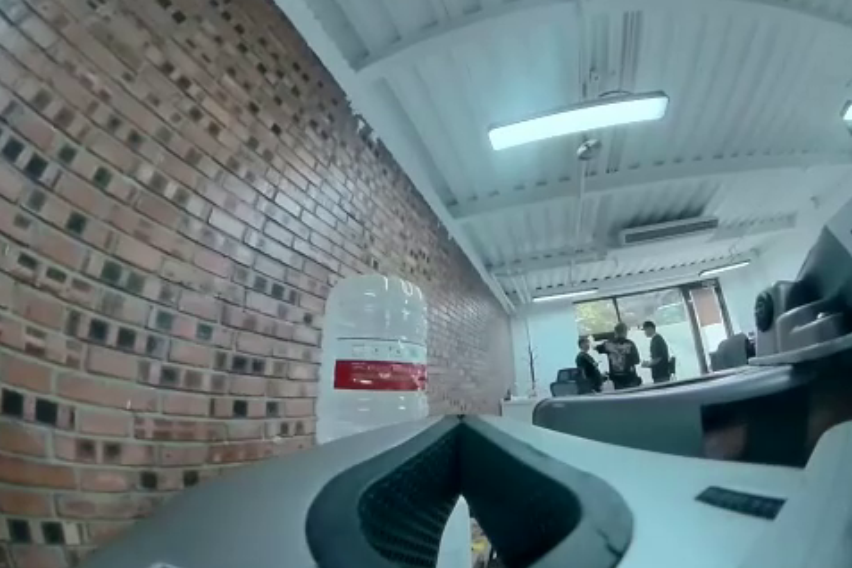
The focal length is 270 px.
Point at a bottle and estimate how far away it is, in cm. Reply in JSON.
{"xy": [377, 358], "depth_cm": 48.2}
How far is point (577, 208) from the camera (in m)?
2.771
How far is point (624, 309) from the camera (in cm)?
471.6
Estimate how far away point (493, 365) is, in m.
3.404
